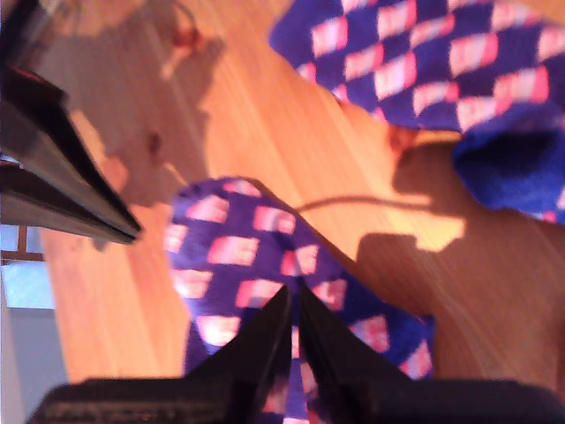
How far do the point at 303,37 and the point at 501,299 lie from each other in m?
0.17

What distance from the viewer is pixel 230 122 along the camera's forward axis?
0.28 m

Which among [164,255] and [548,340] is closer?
[548,340]

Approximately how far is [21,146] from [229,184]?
0.10 meters

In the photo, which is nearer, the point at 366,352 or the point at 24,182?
the point at 366,352

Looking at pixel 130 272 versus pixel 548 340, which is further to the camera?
pixel 130 272

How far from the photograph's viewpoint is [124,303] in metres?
0.29

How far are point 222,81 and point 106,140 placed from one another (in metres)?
0.12

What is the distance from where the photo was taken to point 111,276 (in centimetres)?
30.2

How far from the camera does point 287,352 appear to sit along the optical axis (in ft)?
0.36

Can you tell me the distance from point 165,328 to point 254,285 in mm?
94

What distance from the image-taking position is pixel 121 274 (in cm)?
29.8

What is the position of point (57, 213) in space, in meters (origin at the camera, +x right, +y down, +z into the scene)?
(-0.104, 0.001, 0.184)

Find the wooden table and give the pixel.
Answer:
(266, 132)

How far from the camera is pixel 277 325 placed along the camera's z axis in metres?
0.10

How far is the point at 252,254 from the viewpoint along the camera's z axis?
0.22 meters

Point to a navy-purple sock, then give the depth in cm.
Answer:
[256,255], 22.0 cm

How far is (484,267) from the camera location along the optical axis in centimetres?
18.9

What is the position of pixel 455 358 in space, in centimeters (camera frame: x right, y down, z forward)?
(7.8, 6.8, 18.8)
